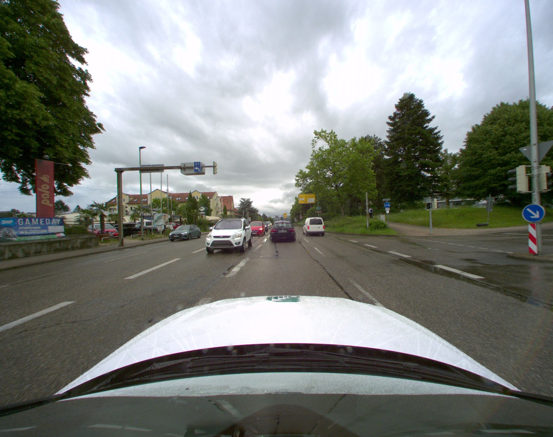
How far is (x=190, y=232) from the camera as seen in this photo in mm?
19461

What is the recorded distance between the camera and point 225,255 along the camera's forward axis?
29.9 ft

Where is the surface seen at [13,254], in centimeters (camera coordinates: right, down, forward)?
(-1300, 178, 1008)

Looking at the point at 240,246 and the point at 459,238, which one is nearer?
the point at 240,246

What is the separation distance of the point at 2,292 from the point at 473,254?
1471 centimetres

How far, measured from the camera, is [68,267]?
792 cm

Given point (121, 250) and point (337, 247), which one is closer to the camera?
point (337, 247)

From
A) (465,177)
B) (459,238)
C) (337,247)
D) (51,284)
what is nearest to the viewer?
(51,284)

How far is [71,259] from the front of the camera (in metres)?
10.3

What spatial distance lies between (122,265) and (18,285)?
239 centimetres

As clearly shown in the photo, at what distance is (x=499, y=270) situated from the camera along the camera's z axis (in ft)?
18.4

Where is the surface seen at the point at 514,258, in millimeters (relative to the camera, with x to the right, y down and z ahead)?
(7829, 1365, 6919)

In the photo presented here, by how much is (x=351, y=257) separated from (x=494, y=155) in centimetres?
2925

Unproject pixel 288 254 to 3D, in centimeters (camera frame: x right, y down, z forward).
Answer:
(36, 160, 894)

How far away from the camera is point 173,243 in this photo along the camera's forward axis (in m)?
16.5

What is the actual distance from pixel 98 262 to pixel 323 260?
9264mm

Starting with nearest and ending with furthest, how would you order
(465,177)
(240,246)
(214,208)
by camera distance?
1. (240,246)
2. (465,177)
3. (214,208)

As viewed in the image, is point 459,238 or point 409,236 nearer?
point 459,238

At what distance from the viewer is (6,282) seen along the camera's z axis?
604 cm

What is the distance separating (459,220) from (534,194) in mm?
12422

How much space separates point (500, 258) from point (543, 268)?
60.6 inches

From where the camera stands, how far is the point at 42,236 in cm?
1150

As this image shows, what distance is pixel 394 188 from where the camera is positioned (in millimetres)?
35453
